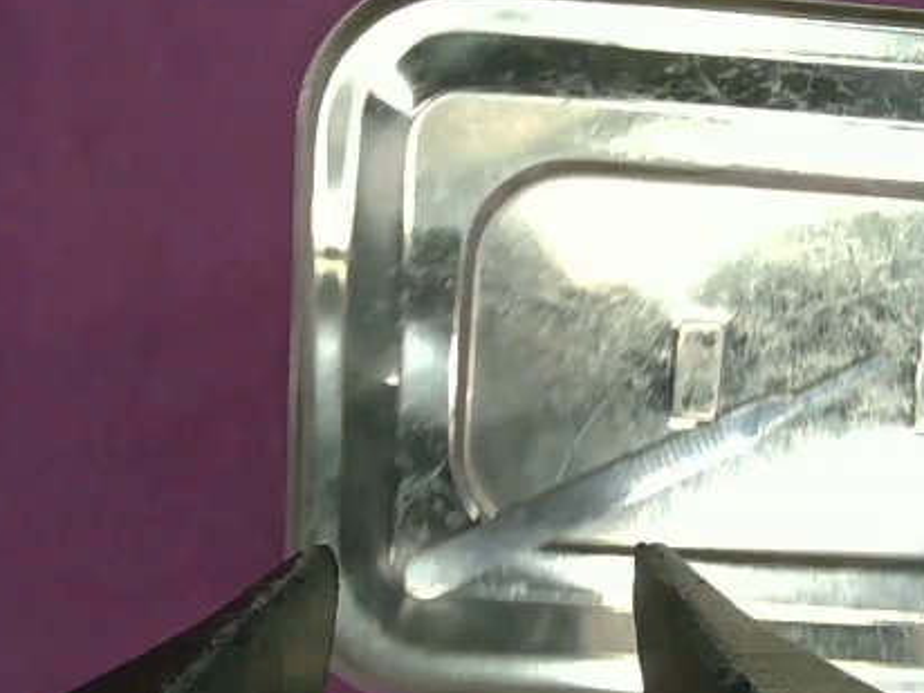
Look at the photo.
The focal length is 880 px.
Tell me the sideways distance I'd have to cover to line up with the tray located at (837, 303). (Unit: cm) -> right by 8.1 centimeters
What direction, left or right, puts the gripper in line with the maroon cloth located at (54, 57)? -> left
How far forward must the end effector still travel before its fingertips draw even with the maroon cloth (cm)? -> around 11.2 centimeters
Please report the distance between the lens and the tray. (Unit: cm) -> around 20.9 centimeters
